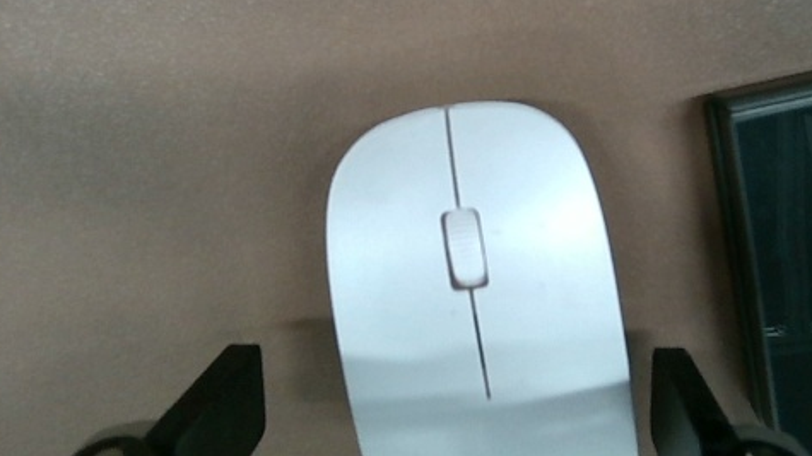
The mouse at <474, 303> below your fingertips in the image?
no
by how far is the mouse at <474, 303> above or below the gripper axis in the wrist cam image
up 0.034 m
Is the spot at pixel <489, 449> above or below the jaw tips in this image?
below
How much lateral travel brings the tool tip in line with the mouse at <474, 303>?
right 0.006 m
